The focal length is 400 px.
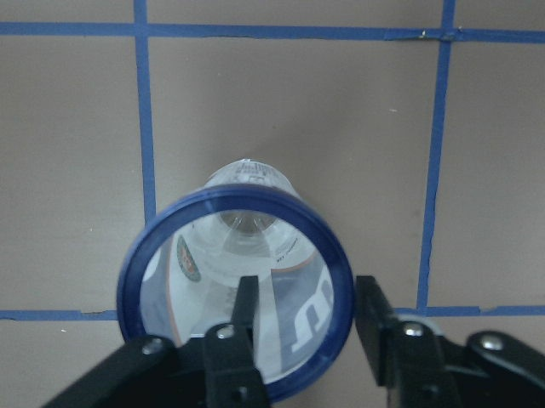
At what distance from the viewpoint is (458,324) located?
1.197 feet

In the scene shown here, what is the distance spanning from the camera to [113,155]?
326mm

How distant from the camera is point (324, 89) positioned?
32.4 cm

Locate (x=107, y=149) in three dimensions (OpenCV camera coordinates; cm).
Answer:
(-14.1, -4.4, 32.5)

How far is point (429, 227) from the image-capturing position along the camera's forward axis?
1.140 feet

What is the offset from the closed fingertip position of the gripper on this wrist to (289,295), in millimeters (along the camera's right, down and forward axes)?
(-7, 5, 29)

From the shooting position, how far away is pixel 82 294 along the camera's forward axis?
13.61 inches

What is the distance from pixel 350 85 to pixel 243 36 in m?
0.094

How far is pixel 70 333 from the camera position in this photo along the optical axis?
13.84 inches

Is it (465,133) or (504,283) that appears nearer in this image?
(465,133)

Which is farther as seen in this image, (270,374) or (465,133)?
(465,133)

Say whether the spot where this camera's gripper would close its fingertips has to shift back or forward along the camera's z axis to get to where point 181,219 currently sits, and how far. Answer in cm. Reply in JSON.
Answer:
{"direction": "back", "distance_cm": 2.5}

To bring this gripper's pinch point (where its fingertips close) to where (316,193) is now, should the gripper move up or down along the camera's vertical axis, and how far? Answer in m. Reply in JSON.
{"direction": "up", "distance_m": 0.046}

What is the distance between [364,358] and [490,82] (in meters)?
0.264

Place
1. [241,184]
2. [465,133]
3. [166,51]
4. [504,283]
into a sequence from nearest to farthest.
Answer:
[241,184]
[166,51]
[465,133]
[504,283]

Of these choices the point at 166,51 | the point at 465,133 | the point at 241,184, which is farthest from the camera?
the point at 465,133

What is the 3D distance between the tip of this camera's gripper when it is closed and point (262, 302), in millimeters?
36

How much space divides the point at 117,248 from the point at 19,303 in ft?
0.331

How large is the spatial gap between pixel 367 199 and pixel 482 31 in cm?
16.3

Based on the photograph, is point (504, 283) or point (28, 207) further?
point (504, 283)

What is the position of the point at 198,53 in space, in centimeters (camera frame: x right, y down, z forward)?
(-6.4, -11.9, 31.5)

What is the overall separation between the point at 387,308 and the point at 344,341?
0.091 ft

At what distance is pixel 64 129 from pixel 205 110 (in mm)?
115

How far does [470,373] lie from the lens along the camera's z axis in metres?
0.100

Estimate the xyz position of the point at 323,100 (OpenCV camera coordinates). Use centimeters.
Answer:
(3.5, -8.3, 32.5)

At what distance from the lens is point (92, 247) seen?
0.339m

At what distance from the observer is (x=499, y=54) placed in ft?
1.065
